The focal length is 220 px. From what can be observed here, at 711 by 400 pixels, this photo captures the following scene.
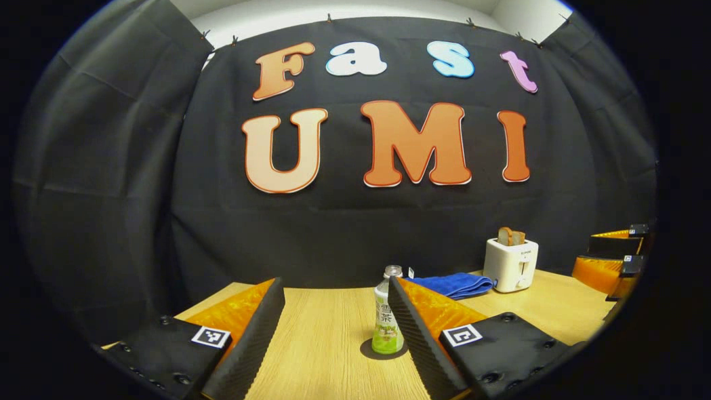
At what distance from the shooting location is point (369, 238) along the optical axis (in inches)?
26.68

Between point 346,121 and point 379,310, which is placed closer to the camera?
point 379,310

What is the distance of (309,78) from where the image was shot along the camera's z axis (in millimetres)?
711

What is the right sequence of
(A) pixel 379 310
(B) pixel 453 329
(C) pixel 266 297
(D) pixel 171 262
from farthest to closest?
(D) pixel 171 262 > (A) pixel 379 310 > (C) pixel 266 297 > (B) pixel 453 329

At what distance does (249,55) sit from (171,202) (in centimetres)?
87.7

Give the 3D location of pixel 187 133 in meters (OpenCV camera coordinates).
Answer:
(-0.711, -0.316, 0.676)

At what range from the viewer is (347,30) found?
0.735 m

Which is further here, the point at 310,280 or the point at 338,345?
the point at 310,280

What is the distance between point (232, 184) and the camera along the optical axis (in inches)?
26.56

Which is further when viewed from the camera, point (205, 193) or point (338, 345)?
point (205, 193)

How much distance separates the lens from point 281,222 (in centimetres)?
66.7

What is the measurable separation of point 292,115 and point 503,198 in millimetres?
851

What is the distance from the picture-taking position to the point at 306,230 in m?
0.670

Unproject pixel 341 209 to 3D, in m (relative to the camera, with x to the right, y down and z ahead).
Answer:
(-0.043, 0.032, 0.666)

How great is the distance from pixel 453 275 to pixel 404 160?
1.620 ft

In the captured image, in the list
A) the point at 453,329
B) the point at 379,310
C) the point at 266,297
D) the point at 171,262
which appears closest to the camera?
the point at 453,329

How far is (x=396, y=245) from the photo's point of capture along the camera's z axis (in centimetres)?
68.5

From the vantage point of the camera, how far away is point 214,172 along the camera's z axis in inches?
26.60

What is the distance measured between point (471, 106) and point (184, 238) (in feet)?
4.078

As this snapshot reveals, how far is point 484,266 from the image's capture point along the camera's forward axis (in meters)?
0.681

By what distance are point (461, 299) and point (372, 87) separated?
85.9 cm

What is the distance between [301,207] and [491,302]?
687 mm

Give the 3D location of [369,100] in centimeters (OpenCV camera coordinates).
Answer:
(5.7, -39.1, 68.4)
